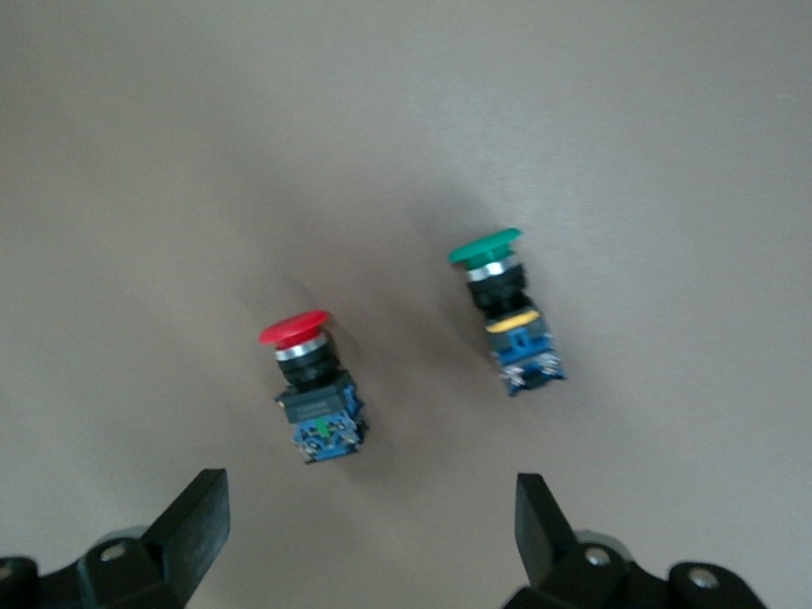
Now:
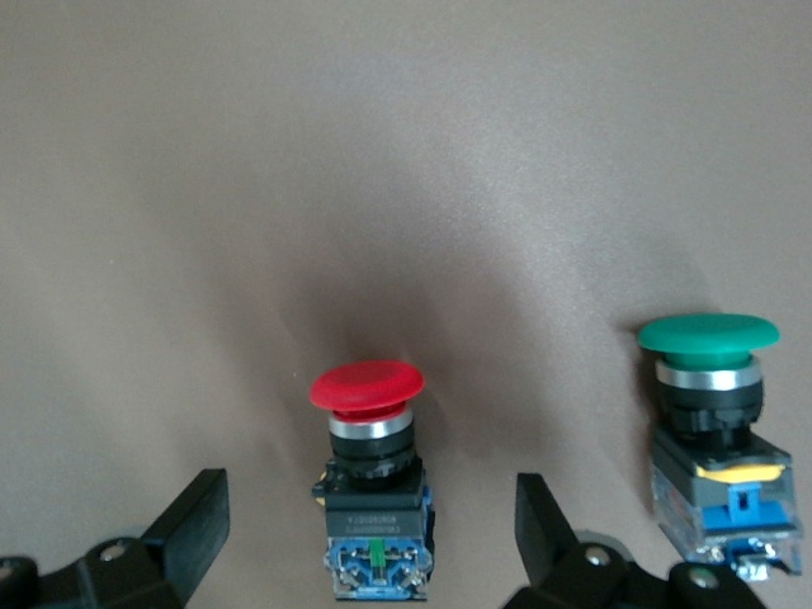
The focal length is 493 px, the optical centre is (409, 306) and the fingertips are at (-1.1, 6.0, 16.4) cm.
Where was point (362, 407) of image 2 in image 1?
[286, 338]
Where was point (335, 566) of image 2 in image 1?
[300, 443]
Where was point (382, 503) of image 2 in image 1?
[315, 395]
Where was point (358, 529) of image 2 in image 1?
[305, 415]
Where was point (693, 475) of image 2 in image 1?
[487, 332]
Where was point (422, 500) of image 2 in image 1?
[343, 389]
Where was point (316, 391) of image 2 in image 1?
[261, 337]
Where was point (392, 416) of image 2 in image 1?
[308, 340]
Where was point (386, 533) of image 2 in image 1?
[322, 413]
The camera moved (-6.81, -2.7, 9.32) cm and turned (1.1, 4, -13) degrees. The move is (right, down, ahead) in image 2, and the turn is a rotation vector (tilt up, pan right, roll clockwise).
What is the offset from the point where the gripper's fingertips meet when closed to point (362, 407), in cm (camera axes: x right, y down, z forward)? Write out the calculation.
In image 1: (286, 338)
Lens distortion: small
Without the rotation = (286, 338) rotated by (-1.1, -4, 13) degrees = (244, 315)
Disparity in x = 244 - 362 = -118 px
Pixels from centre = 244 - 409 = -165 px
Depth = (focal length * move right - pixels from centre * move ahead) / disparity = (493 * (-6.81) - (-165) * 9.32) / (-118) = (-3357.33 - (-1537.8)) / (-118) = -1819.53 / (-118) = 15.4 cm
Right of the camera = (x - centre x) * depth / focal length = (362 - 409) * 15.4 / 493 = -1.5 cm
Down from the camera = (y - centre y) * depth / focal length = (407 - 306) * 15.4 / 493 = 3.2 cm
From the fingertips = (right, down, depth) - fingertips = (-1.5, 3.2, 15.4) - (-1.1, 6.0, 16.4) = (-0.4, -2.8, -1.0) cm
Between the fingers? no
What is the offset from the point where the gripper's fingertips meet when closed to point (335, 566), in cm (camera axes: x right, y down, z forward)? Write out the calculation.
In image 1: (300, 443)
Lens distortion: small
Without the rotation = (300, 443) rotated by (-1.1, -4, 13) degrees = (233, 423)
Disparity in y = 423 - 566 = -143 px
Pixels from centre = 423 - 306 = 117 px
Depth = (focal length * move down - pixels from centre * move ahead) / disparity = (493 * (-2.7) - 117 * 9.32) / (-143) = (-1331.1 - 1090.44) / (-143) = -2421.54 / (-143) = 16.9 cm
Right of the camera = (x - centre x) * depth / focal length = (335 - 409) * 16.9 / 493 = -2.5 cm
Down from the camera = (y - centre y) * depth / focal length = (566 - 306) * 16.9 / 493 = 8.9 cm
From the fingertips = (right, down, depth) - fingertips = (-2.5, 8.9, 16.9) - (-1.1, 6.0, 16.4) = (-1.4, 2.9, 0.5) cm
Between the fingers? no
